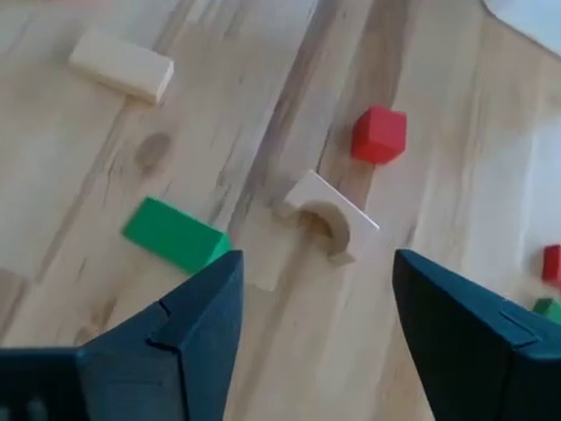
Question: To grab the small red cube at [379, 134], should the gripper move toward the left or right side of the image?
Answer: right

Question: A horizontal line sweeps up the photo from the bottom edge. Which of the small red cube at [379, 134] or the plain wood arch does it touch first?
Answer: the plain wood arch

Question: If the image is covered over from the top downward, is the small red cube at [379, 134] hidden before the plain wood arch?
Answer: yes

